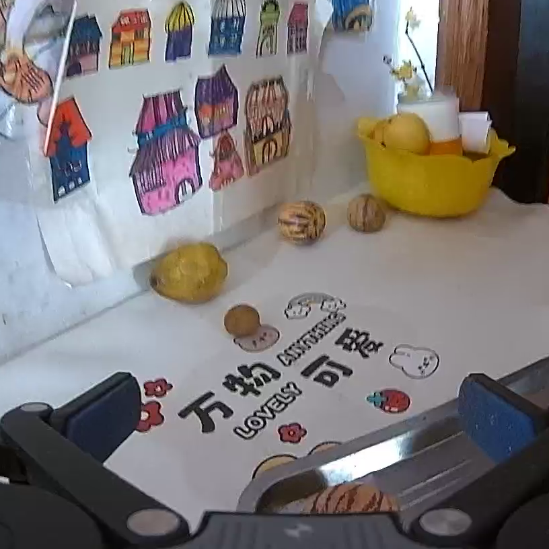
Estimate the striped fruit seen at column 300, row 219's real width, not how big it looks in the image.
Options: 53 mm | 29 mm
53 mm
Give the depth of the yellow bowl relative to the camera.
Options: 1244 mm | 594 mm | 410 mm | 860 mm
594 mm
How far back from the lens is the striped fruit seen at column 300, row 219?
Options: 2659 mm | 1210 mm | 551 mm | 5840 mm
551 mm
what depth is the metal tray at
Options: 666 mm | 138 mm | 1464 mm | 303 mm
303 mm
